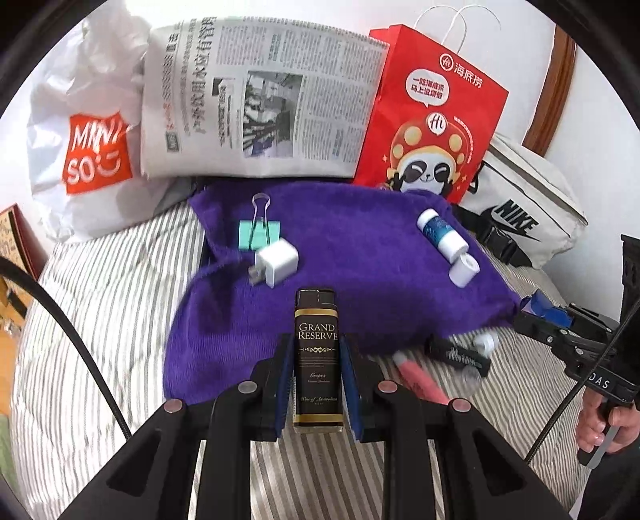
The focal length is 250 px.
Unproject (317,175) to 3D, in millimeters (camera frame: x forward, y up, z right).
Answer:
(286, 126, 3)

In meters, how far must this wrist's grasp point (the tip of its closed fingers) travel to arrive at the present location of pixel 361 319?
0.088

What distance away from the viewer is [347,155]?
28.7 cm

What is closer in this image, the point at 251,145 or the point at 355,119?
the point at 251,145

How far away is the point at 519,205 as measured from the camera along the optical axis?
0.320 m

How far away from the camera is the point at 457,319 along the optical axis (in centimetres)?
18.8

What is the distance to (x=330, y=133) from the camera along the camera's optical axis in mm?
259

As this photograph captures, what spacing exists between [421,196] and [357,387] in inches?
13.12

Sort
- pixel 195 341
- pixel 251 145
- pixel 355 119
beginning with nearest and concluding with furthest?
pixel 195 341, pixel 251 145, pixel 355 119

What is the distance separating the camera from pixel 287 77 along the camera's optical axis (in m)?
0.198

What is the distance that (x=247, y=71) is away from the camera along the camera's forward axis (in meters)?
0.181

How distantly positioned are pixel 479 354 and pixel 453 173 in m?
0.289

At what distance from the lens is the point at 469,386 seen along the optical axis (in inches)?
7.16

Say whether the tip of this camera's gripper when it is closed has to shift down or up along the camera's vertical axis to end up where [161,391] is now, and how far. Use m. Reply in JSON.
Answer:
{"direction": "down", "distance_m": 0.047}

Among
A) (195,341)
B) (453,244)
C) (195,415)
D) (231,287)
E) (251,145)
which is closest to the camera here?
(195,415)

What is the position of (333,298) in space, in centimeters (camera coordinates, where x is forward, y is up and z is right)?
(13.6, -1.1, 1.0)

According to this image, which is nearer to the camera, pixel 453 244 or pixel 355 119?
pixel 355 119

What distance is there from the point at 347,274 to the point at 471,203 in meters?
0.322

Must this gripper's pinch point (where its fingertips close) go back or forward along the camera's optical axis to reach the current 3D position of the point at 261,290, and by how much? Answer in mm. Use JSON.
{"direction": "forward", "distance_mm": 80}

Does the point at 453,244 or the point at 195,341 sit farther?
the point at 453,244

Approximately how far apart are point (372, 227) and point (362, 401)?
26.6 cm

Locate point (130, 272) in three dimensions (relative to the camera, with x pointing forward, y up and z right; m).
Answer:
(0.200, 0.006, -0.189)

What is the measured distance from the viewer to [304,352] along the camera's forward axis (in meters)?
0.116

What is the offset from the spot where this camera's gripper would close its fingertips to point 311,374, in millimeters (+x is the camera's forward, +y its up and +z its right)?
(-21, -10, -2)

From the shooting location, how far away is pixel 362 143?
279 millimetres

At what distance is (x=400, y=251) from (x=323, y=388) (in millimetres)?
221

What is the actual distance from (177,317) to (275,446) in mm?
109
